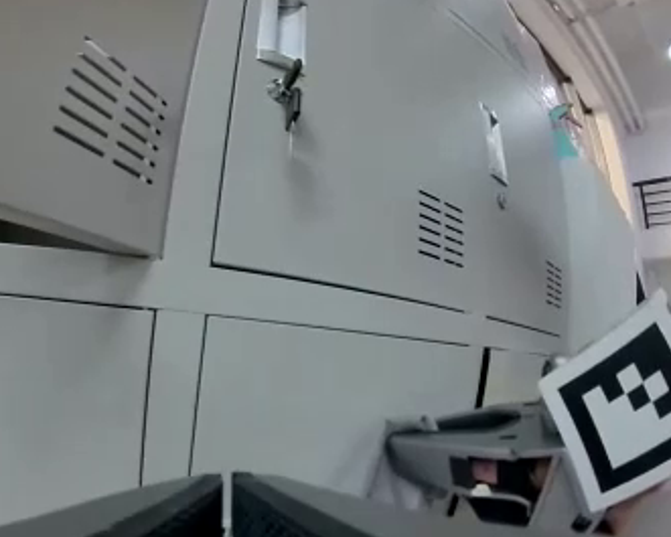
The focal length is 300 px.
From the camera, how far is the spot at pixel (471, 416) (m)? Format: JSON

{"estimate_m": 0.223}

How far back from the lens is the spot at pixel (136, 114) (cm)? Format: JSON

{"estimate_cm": 14.0}

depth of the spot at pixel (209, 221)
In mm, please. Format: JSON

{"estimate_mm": 178}

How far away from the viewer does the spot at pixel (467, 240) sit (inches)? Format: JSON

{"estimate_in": 12.9}

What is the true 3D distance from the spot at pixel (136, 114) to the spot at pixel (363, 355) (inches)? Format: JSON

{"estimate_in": 8.6}

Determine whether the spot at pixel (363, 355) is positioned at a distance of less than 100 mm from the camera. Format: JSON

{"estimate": false}

